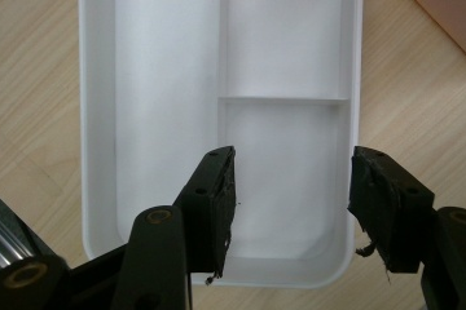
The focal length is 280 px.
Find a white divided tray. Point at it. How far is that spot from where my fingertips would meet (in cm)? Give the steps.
Where the fingertips would meet: at (296, 170), depth ≈ 11.2 cm
White divided tray: at (216, 116), depth ≈ 18.5 cm
Ahead = object depth − fingertip depth = 18.5 − 11.2 = 7.3 cm
Right of the fingertips ≈ -4.5 cm
Down from the fingertips ≈ -3.1 cm
Total distance = √(ahead² + right² + down²) = √(7.3² + (-4.5)² + (-3.1)²) = 9.1 cm
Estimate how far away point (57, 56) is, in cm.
18.7
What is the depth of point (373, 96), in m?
0.182
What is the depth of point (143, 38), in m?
0.183
